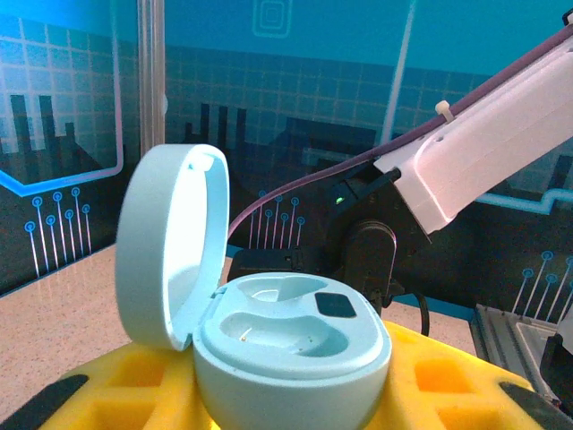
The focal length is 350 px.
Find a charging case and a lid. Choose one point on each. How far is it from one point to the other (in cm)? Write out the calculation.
Charging case: at (271, 354), depth: about 5.7 cm
Lid: at (183, 233), depth: about 8.8 cm
Gap across the image: about 3.0 cm
Depth gap = 8.8 - 5.7 = 3.1 cm
Straight-line distance = sqrt(gap across the image^2 + depth gap^2) = sqrt(3.0^2 + 3.1^2) = 4.3 cm
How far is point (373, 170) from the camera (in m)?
0.263
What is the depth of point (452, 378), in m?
0.065
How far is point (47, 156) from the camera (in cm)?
57.9
